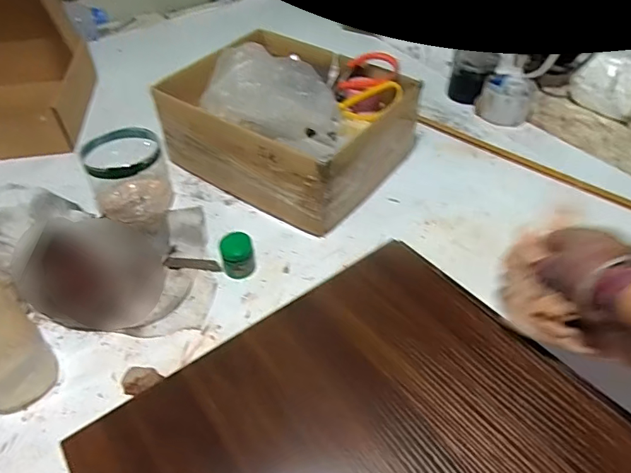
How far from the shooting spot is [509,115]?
799 millimetres

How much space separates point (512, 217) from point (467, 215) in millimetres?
58

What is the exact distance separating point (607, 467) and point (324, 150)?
0.447 m

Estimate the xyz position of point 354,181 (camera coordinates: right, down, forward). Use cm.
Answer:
(5.1, -7.3, 61.3)

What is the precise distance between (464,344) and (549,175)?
400 mm

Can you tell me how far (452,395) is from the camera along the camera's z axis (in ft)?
1.303

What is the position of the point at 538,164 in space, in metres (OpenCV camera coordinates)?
(0.353, -0.114, 0.740)

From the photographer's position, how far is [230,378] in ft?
1.373

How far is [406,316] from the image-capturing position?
45.4 cm

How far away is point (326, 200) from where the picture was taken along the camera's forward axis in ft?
1.905

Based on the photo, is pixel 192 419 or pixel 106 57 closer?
pixel 192 419

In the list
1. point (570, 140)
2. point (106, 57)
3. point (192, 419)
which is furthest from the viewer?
point (106, 57)

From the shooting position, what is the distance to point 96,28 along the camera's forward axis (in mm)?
1105

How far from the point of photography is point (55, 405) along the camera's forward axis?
0.469 m

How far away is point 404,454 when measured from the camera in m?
0.367

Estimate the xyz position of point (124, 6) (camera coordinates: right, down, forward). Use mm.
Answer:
(-496, -598, 1202)

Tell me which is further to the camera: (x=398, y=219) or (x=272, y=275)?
(x=398, y=219)

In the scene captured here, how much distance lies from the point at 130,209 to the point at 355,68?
39.5cm

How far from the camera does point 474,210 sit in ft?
2.149

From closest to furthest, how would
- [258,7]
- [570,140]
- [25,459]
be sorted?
1. [25,459]
2. [570,140]
3. [258,7]

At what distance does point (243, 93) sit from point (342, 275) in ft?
0.840

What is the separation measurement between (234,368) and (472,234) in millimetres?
365

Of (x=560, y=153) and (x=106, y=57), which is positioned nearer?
(x=560, y=153)
